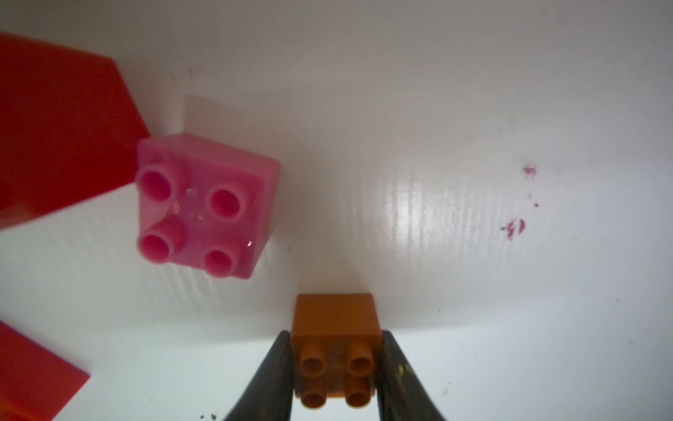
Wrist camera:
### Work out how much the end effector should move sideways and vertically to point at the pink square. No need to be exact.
left by 0.03 m, up by 0.07 m

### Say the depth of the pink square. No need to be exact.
about 0.06 m

